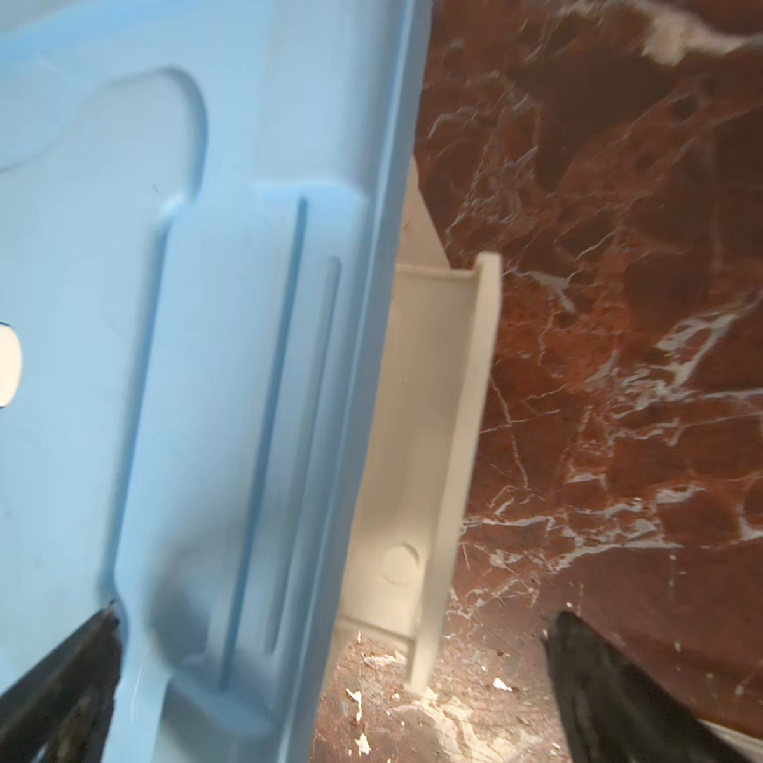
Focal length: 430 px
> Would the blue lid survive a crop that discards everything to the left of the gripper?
no
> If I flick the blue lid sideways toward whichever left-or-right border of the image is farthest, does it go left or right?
right
